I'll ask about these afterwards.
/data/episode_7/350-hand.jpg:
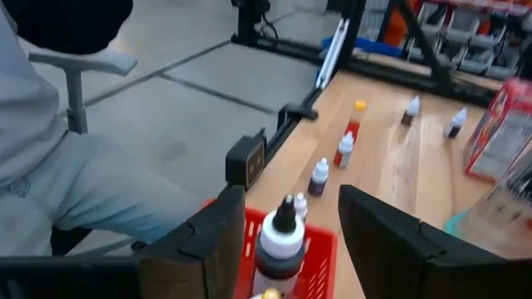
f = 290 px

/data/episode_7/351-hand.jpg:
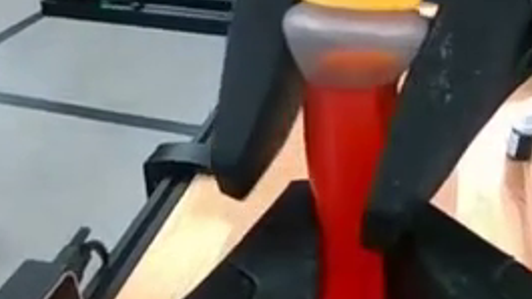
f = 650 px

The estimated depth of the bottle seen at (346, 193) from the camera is 92mm.
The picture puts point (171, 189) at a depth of 467mm.
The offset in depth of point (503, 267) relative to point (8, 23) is -2783mm.
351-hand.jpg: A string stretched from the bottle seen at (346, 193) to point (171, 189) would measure 384mm.
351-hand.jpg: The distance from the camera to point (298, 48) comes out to 88mm.
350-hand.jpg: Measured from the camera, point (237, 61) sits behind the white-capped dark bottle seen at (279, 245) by 2674mm.
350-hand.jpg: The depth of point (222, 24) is 3764mm.
